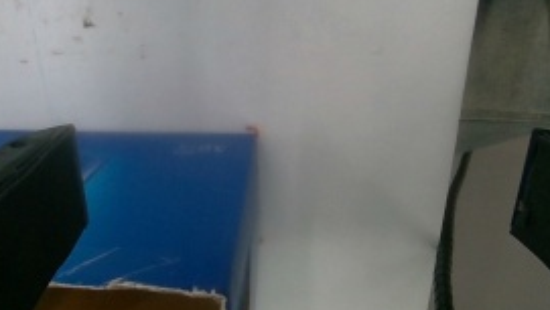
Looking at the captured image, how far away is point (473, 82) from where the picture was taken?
42.2 centimetres

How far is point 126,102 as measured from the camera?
0.31 metres

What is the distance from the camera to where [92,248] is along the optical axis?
19.8 centimetres

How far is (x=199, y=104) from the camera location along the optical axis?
0.31m

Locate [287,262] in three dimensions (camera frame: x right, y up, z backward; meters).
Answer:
(0.009, -0.088, -0.372)

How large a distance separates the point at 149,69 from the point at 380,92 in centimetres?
16.3

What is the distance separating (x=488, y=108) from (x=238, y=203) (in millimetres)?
302

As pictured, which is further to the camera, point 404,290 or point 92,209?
point 404,290

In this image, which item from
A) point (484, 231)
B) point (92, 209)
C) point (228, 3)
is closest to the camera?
point (92, 209)

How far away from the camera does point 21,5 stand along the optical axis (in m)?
0.29

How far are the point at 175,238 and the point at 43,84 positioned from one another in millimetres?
182

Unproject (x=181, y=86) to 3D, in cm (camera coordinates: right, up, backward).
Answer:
(-6.7, 4.9, -30.9)

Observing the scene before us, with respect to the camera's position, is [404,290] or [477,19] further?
[477,19]

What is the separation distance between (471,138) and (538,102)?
6.8cm

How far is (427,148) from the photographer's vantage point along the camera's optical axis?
1.073 ft

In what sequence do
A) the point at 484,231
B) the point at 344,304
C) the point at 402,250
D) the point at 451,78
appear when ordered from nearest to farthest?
the point at 451,78 < the point at 402,250 < the point at 344,304 < the point at 484,231

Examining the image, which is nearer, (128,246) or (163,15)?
(128,246)

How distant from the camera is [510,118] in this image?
434 millimetres

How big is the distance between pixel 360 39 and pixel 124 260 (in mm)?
201

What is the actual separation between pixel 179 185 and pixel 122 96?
101 mm

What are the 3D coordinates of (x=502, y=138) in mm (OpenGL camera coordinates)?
(231, 17, -459)

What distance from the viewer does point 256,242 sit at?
362 mm

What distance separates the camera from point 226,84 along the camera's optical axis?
1.009 ft
